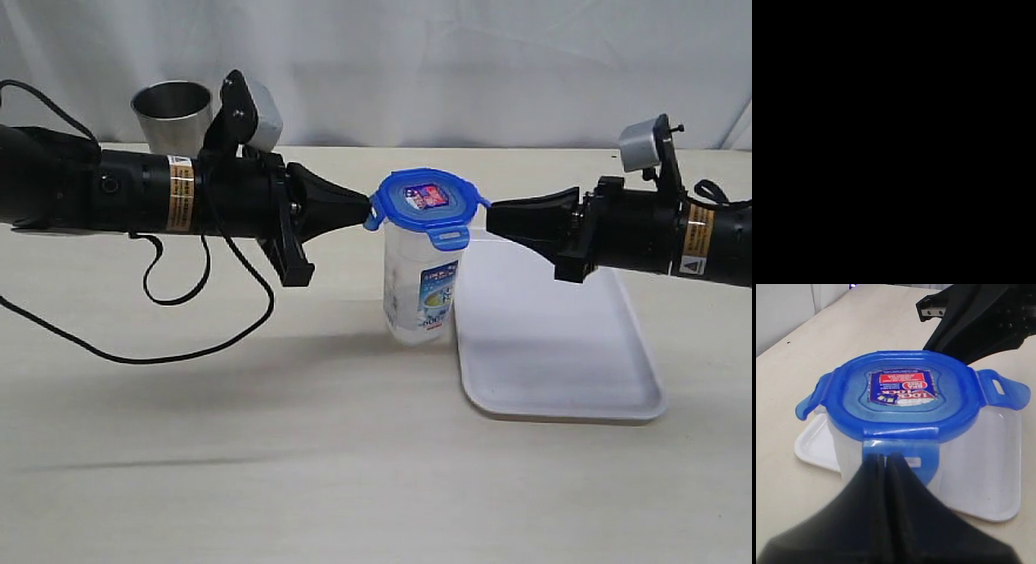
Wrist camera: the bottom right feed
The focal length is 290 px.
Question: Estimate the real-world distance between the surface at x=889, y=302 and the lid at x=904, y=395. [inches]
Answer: About 25.9 in.

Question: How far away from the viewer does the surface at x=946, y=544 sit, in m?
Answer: About 0.057 m.

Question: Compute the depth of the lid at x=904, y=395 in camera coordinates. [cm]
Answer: About 15.1 cm.

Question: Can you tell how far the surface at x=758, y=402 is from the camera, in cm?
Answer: About 42.6 cm.

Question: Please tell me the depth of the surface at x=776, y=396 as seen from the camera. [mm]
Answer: About 437 mm.

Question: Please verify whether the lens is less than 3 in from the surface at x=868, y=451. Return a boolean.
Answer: False

